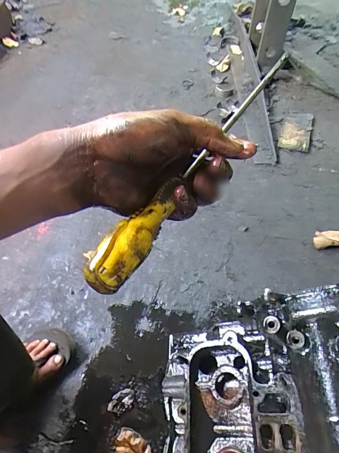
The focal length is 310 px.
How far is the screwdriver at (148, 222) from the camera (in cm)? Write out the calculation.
Opposite edges: (289, 56), (87, 260)
Actual size across the view ~ 23.9 cm
Size in the image = sqrt((289 - 87)**2 + (260 - 56)**2) = 287 px
Depth = focal length * actual size / size in the image = 310 * 23.9 / 287 = 25.8 cm
